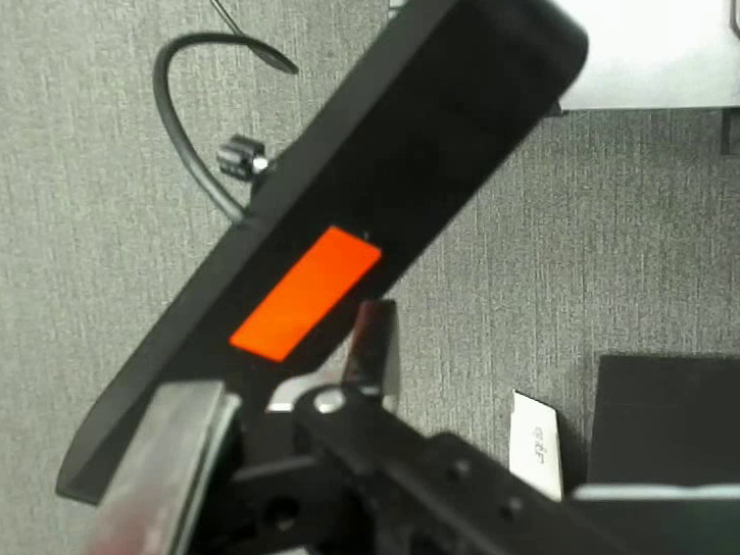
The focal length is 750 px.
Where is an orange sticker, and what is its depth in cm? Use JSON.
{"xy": [337, 260], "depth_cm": 17.0}
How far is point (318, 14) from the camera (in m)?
1.242
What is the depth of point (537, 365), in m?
1.315
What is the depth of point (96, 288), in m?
1.451
